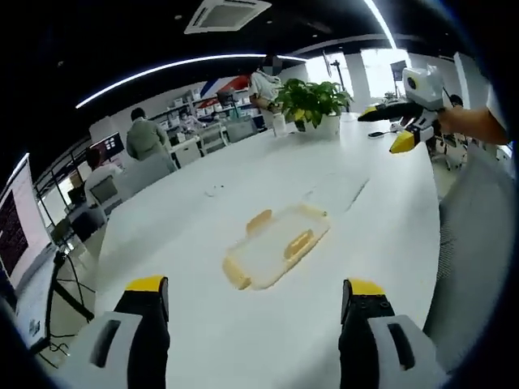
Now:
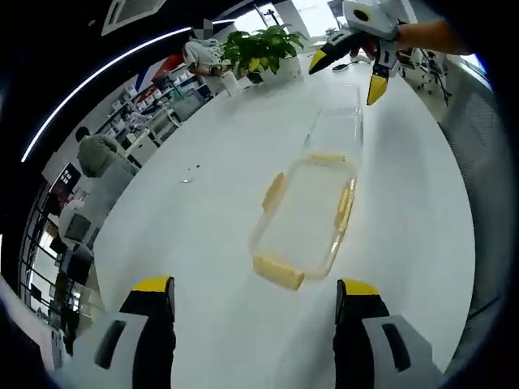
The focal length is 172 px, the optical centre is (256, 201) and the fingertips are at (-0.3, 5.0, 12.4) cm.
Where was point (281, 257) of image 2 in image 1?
[242, 264]
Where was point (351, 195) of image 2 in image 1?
[313, 240]
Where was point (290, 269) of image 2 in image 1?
[242, 273]
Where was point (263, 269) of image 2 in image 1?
[227, 268]
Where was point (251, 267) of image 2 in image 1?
[221, 265]
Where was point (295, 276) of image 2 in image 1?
[243, 278]
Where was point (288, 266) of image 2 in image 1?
[243, 270]
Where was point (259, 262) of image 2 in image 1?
[227, 263]
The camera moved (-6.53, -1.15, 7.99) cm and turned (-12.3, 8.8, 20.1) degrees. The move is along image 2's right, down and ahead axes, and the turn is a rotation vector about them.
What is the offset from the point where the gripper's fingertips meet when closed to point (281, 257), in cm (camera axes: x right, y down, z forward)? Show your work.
Same point in image 1: (242, 264)
Lens distortion: small
Without the rotation = (242, 264) rotated by (12.3, -8.8, -20.1) degrees = (232, 231)
Shift in x = 232 - 281 = -49 px
Pixels from centre = 232 - 256 = -24 px
Depth = (focal length * move right - pixels from centre * move ahead) / shift = (172 * (-6.53) - (-24) * 7.99) / (-49) = (-1123.16 - (-191.76)) / (-49) = -931.4 / (-49) = 19.0 cm
Right of the camera: about 2.9 cm
Down from the camera: about 6.5 cm
Offset = (right, down, depth) - fingertips = (2.9, 6.5, 19.0) - (-0.3, 5.0, 12.4) = (3.2, 1.5, 6.6) cm
Between the fingers? no
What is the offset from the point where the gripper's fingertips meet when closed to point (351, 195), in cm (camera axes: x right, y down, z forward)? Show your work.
Same point in image 1: (313, 240)
Lens distortion: too large to triangulate
Depth by eye: about 19.6 cm
Right of the camera: about 12.2 cm
Down from the camera: about -0.7 cm
Offset = (right, down, depth) - fingertips = (12.2, -0.7, 19.6) - (-0.3, 5.0, 12.4) = (12.5, -5.7, 7.2) cm
Between the fingers? no
